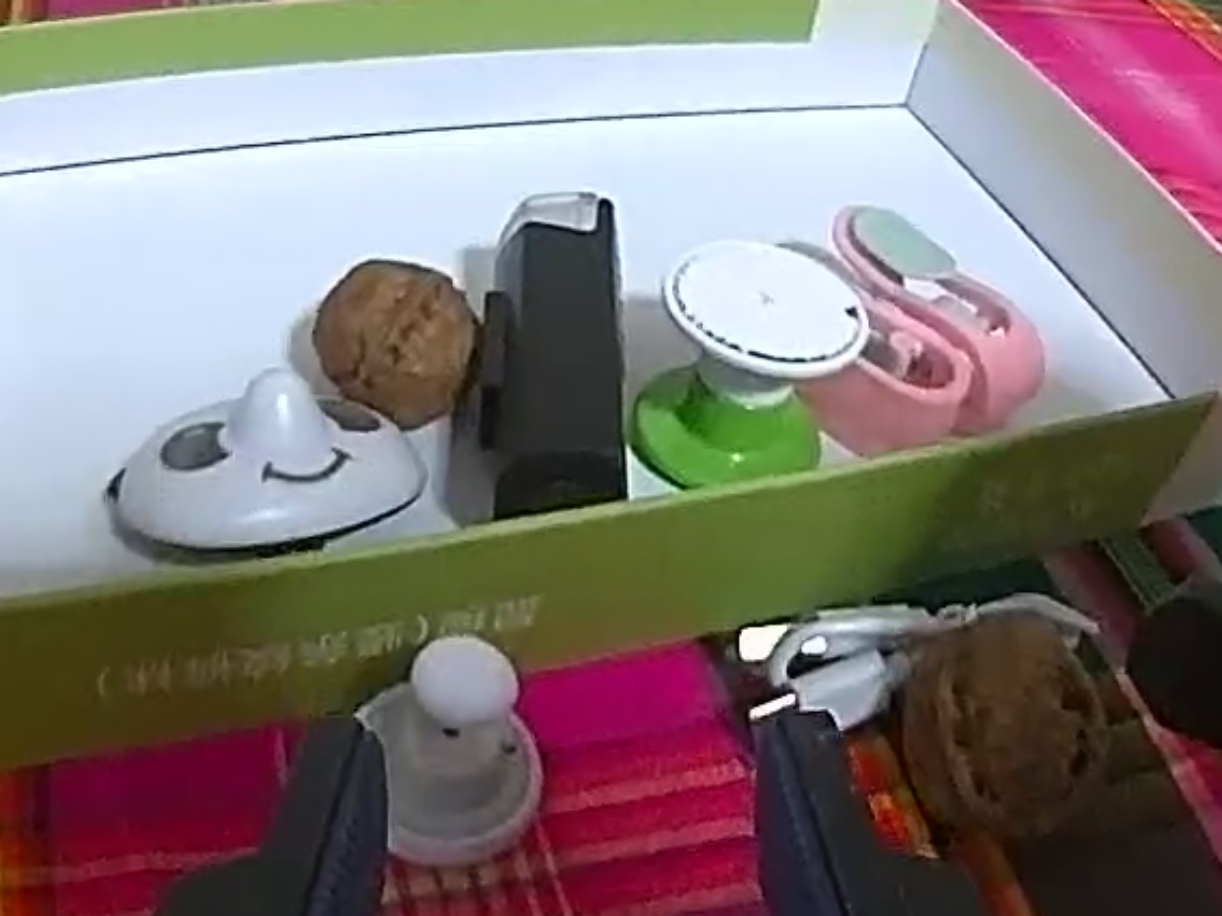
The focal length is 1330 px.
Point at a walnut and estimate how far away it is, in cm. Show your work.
Pixel: (397, 337)
Endpoints: (315, 313), (468, 365)
Apparent span = sqrt((468 - 315)**2 + (365 - 313)**2) = 162 px
True span ~ 2.6 cm
Depth = focal length * true span / apparent span = 1330 * 2.6 / 162 = 21.3 cm
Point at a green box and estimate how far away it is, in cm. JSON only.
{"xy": [570, 617], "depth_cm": 18.1}
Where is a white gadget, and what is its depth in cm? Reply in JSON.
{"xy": [268, 473], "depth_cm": 17.9}
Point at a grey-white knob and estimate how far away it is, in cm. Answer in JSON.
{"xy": [451, 774], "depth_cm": 15.6}
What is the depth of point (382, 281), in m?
0.213
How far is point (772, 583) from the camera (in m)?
0.194
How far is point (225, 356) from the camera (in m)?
0.230
